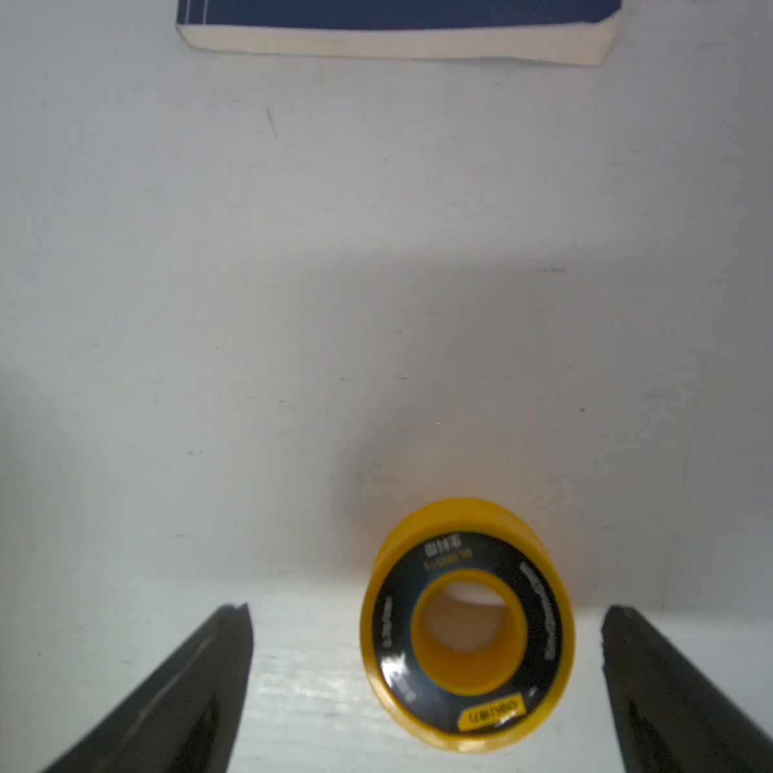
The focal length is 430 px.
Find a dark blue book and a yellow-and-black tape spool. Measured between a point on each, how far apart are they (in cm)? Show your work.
Dark blue book: pixel (552, 30), depth ≈ 12.3 cm
Yellow-and-black tape spool: pixel (471, 701), depth ≈ 10.9 cm
Difference in the image plane ≈ 17.0 cm
Depth difference = 12.3 - 10.9 = 1.4 cm
Distance = √(difference in the image plane² + depth difference²) = √(17.0² + 1.4²) = 17.1 cm
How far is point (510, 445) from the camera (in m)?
0.129
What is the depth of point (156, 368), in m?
0.135
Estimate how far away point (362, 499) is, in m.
0.131
